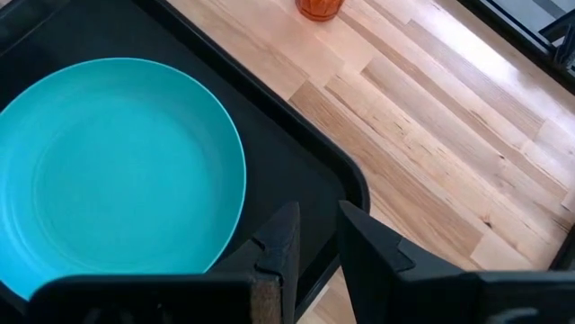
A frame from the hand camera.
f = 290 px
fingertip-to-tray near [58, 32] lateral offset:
left: 28.2 centimeters
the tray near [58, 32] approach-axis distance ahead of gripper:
27.0 centimeters
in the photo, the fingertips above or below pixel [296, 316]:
above
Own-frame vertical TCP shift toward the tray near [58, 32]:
up
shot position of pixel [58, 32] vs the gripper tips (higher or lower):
higher
